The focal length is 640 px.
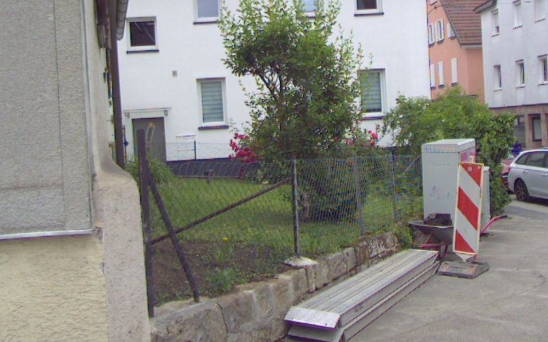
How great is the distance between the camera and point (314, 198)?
7837 mm

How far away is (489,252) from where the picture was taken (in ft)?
26.9

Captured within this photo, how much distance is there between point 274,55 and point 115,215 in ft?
14.4

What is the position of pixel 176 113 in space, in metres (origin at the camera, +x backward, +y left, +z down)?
(-18.65, 2.87, -1.61)

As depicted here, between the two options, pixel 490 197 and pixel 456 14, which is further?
pixel 456 14

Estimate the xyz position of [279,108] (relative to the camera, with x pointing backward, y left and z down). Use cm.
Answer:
(-798, -7, -76)

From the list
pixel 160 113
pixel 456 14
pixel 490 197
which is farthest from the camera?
pixel 456 14

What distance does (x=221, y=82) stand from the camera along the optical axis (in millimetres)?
18803

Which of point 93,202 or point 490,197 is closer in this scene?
point 93,202

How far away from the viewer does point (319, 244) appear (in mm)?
6141

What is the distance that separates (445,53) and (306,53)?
137 feet

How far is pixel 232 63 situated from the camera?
24.5 feet

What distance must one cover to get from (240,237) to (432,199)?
11.8ft

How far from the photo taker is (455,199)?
786 cm

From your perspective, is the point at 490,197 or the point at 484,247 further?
the point at 490,197

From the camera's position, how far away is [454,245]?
7892 mm

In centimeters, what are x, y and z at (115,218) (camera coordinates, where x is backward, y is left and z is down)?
(-312, 77, 22)

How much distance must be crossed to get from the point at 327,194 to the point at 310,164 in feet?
1.32

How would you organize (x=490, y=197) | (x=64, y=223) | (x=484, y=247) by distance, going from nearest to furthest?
(x=64, y=223) < (x=484, y=247) < (x=490, y=197)

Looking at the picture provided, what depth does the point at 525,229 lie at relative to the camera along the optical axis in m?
11.5

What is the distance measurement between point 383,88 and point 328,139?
1183cm

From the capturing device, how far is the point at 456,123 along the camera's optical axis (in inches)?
553

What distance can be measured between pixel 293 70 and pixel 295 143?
2.80 feet
